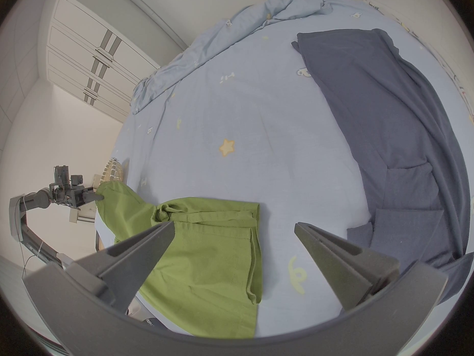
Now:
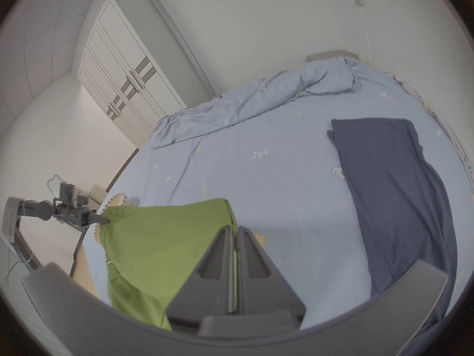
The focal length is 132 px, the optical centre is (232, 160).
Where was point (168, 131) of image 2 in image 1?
[145, 92]
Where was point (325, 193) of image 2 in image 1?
[291, 90]
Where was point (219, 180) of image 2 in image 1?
[191, 111]
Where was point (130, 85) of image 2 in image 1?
[99, 63]
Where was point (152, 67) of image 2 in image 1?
[116, 37]
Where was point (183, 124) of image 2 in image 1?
[157, 80]
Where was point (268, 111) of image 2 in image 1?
[236, 43]
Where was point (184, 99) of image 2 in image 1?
[156, 59]
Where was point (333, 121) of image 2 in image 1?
[298, 34]
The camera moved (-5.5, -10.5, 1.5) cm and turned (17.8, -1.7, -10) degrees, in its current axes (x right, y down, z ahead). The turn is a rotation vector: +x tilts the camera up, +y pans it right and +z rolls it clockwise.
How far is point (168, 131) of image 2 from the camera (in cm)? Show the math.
In image 1: (145, 92)
Lens distortion: too large to triangulate
Estimated depth ≈ 90.9 cm
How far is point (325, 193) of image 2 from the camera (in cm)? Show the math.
In image 1: (291, 90)
Lens distortion: too large to triangulate
Estimated depth ≈ 23.1 cm
